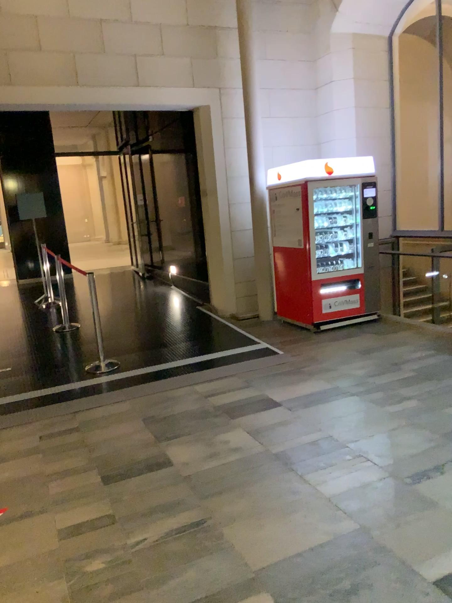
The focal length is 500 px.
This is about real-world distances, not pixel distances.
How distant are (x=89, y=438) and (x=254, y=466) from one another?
131 centimetres

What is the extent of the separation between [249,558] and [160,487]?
821 mm

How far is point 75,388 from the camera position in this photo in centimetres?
477

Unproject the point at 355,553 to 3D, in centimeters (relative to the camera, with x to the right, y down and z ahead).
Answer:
(59, 116, 225)

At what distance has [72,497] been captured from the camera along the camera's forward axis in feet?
9.53

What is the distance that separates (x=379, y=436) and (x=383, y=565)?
1.23 metres

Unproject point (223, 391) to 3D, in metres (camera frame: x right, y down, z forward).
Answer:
(-0.01, 0.85, 4.44)

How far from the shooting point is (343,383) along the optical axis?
170 inches

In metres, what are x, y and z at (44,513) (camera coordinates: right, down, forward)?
(-1.00, 1.21, 2.77)

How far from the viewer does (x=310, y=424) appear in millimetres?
3604

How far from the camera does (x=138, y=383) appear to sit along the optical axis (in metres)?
4.80

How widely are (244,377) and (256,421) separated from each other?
1.02 m

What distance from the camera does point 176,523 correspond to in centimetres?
259

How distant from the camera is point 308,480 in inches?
113

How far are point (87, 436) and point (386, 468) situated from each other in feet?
6.94

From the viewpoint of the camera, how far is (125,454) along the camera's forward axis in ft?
11.1

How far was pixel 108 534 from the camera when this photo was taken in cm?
254
